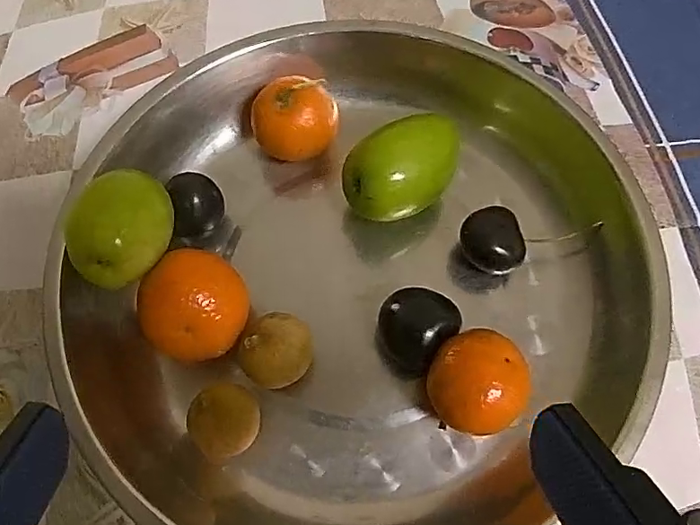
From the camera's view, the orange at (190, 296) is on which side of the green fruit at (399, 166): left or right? Left
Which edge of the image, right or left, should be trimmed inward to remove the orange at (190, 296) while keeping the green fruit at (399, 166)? Left
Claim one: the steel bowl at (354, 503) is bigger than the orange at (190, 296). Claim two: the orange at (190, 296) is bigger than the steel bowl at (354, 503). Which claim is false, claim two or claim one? Claim two
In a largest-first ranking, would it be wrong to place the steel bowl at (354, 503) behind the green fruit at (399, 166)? Yes
